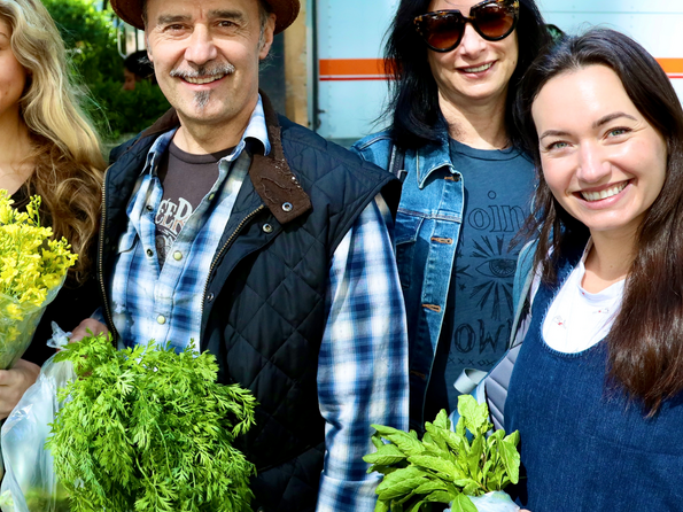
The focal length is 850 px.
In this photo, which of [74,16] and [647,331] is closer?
[647,331]

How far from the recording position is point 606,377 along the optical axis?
65.0 inches

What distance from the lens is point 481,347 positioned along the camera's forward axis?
241 cm

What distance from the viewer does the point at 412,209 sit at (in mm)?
2452

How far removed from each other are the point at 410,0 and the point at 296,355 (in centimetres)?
116

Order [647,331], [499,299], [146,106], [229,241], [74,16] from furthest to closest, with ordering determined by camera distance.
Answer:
1. [74,16]
2. [146,106]
3. [499,299]
4. [229,241]
5. [647,331]

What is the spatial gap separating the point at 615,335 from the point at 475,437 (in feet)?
1.08

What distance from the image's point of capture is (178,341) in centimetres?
196

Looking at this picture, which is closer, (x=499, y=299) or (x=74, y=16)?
(x=499, y=299)

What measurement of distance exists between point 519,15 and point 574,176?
915mm

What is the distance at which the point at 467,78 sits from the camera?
243 centimetres

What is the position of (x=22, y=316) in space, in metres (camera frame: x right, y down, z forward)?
(-0.68, 0.13, 1.75)

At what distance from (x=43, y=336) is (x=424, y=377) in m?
1.03

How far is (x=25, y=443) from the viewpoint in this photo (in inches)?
69.9

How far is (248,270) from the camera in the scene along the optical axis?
74.9 inches

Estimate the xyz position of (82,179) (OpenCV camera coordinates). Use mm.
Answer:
(-711, -210, 2268)

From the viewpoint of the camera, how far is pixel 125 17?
2.12 metres

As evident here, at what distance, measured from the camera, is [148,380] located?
162 cm

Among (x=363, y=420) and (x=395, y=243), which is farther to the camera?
(x=395, y=243)

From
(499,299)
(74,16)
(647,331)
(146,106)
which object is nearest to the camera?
(647,331)

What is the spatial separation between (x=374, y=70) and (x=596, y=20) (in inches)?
105

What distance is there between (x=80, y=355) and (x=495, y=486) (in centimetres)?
86

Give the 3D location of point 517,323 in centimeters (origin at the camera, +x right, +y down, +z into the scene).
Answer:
(41, 16, 210)
